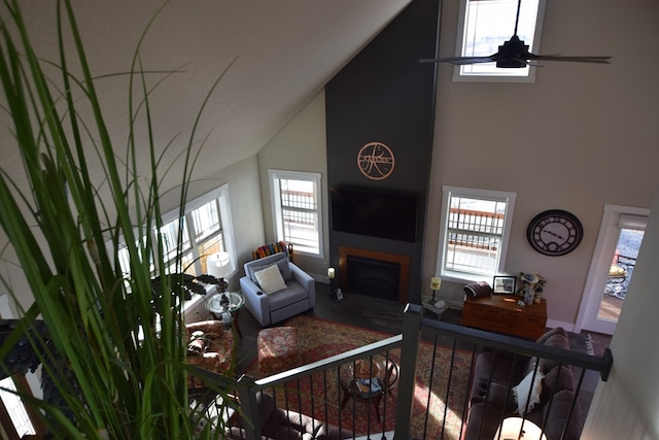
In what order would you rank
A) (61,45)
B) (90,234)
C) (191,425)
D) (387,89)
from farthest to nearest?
(387,89) > (191,425) > (90,234) > (61,45)

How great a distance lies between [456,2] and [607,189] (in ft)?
9.31

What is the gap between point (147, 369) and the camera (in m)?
0.84

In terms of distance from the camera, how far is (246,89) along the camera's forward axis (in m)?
3.94

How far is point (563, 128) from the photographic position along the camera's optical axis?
5133mm

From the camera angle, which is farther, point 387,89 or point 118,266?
point 387,89

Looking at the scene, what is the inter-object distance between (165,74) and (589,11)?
4.42m

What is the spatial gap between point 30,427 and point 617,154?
6.52 metres

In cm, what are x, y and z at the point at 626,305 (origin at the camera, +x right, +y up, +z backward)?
(106, -31, -155)

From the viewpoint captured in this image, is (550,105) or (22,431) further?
(550,105)

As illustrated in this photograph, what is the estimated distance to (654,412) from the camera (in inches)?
49.5

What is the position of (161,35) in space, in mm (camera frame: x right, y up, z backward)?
(-952, 1042, -2445)

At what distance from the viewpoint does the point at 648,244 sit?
1438mm

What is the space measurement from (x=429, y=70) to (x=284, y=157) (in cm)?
255

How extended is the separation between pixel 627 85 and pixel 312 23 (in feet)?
11.8

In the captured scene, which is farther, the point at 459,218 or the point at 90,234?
the point at 459,218

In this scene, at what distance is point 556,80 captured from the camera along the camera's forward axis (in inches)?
196

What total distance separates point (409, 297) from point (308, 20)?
4412mm

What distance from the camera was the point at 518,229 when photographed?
5738 mm

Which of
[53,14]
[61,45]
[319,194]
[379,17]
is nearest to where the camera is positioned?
[61,45]

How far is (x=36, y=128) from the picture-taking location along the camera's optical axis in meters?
2.44

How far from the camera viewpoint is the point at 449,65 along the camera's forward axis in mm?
5348

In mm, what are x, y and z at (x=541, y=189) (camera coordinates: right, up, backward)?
(2677, 391, -5473)
